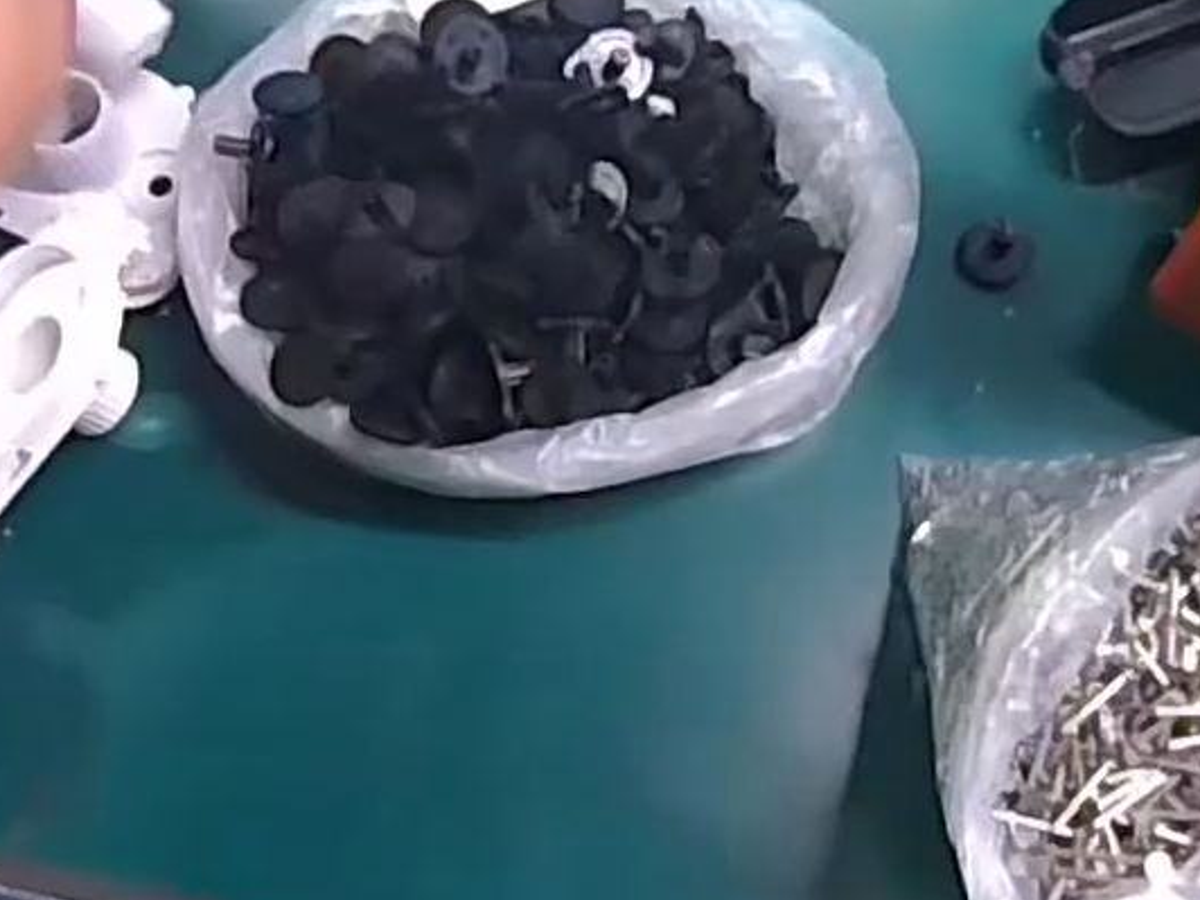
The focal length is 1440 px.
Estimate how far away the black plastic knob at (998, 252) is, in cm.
42.8
